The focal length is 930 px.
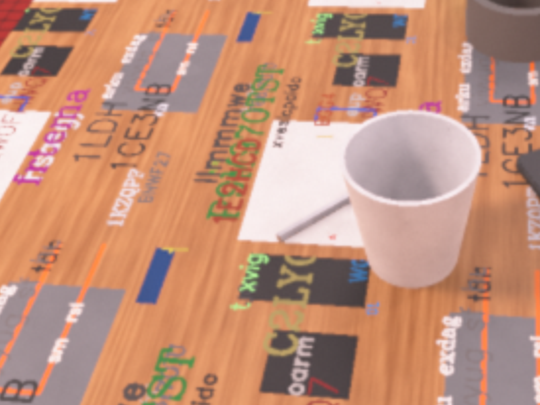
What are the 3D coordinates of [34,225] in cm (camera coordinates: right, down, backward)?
(-17.1, 1.6, -69.6)

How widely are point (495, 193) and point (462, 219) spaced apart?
0.100 metres

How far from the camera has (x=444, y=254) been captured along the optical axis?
589 millimetres

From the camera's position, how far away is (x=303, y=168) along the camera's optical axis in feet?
2.316

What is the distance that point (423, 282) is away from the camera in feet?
1.987

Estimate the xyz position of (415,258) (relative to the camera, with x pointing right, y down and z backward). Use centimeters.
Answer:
(9.1, 3.5, -58.3)

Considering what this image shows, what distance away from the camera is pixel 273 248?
65.1cm

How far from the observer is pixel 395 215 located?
550 mm

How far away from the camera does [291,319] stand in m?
0.605

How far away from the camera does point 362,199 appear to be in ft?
1.829

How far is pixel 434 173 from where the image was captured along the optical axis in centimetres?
61.9

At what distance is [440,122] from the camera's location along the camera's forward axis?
1.950 feet

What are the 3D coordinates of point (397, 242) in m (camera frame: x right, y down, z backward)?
(0.079, 0.025, -0.573)
